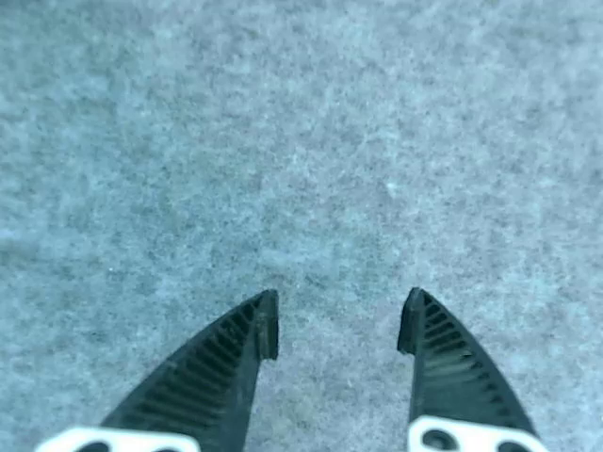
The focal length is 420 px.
What's the depth to point (38, 292)?
a: 18.6 cm b: 12.7 cm
Answer:
b
At what distance from the camera does point (537, 362) appear?
a: 7.3 cm b: 24.5 cm c: 13.4 cm d: 4.0 cm
Answer:
c
Estimate depth: point (175, 137).
a: 3.7 cm b: 12.7 cm c: 6.8 cm d: 2.0 cm
Answer:
b
What is the distance between the camera and point (547, 17)?
a: 8.1 cm b: 12.9 cm
Answer:
b
Between point (175, 137) and point (86, 192), how far is it?
a: 1.5 cm b: 0.7 cm c: 3.1 cm d: 6.5 cm
Answer:
c
Say the depth of point (397, 271).
a: 13.0 cm b: 23.2 cm
Answer:
a
In this photo, does point (86, 192) lie less than 20 cm from the point the shot was taken from?
a: No b: Yes
Answer:
b
Say the depth of point (252, 274).
a: 7.6 cm b: 12.9 cm
Answer:
b
